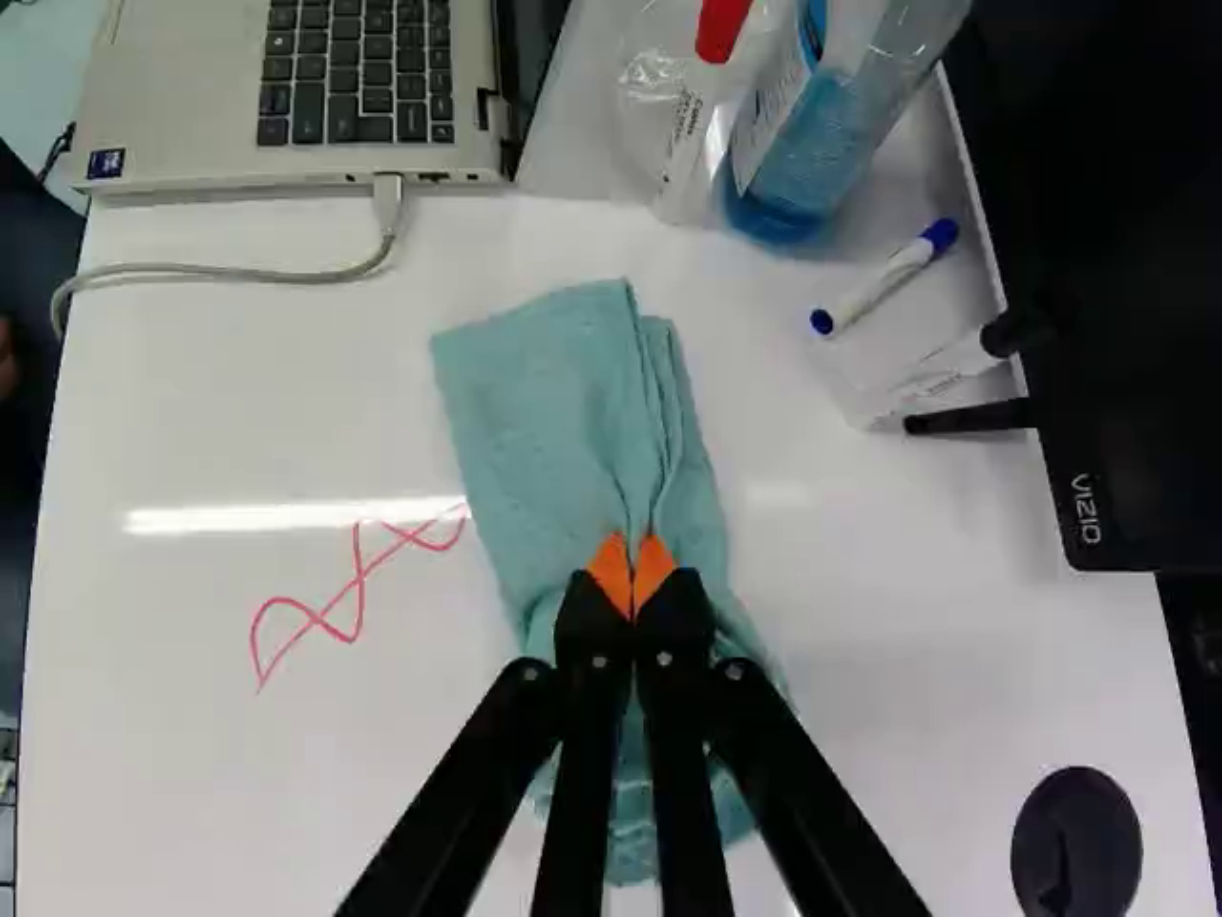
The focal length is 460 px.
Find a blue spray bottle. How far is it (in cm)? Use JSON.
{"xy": [850, 62], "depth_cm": 18.3}
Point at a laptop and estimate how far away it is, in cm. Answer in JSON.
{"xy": [218, 94], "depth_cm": 23.8}
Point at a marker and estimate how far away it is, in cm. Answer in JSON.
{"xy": [829, 319], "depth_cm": 26.5}
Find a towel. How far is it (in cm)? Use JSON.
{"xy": [566, 396], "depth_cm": 20.4}
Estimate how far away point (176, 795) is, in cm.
18.7
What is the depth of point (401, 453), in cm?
22.9
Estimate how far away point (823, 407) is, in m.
0.27
